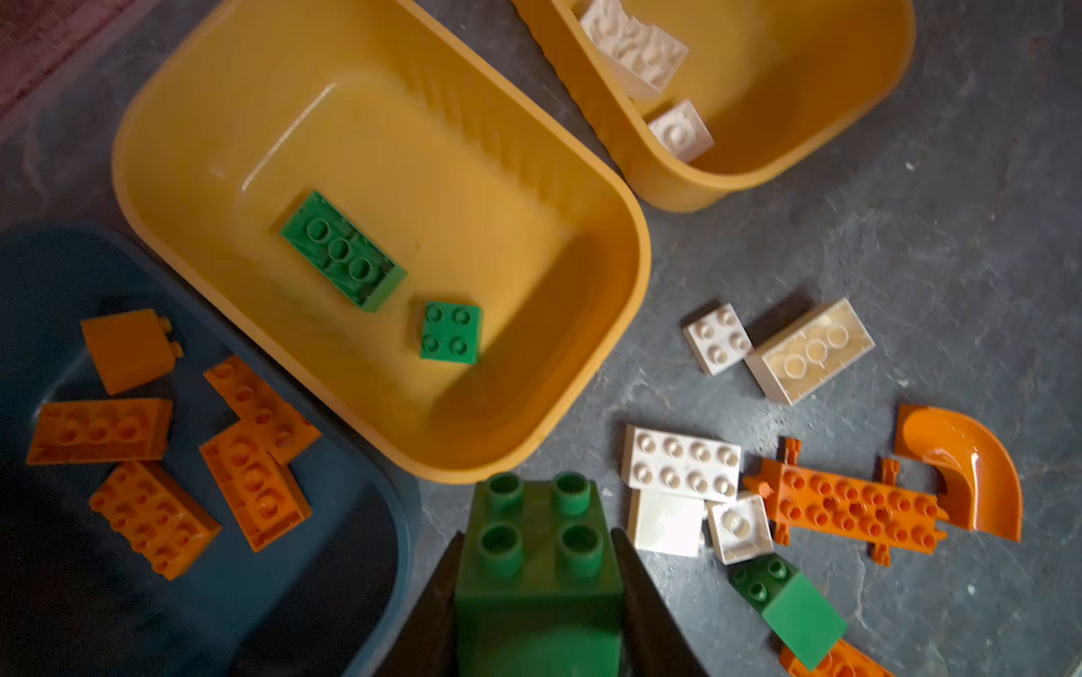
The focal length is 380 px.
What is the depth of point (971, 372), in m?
0.252
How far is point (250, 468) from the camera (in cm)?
21.9
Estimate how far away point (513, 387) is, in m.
0.235
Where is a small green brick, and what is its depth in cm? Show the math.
Location: (768, 581)
Endpoints: (767, 622), (810, 582)
Size in pixels = sqrt((810 - 767)^2 + (622 - 582)^2) = 59 px
Physical size: about 3.2 cm
Distance from the camera = focal length * physical size / size in pixels = 380 * 3.2 / 59 = 20.6 cm
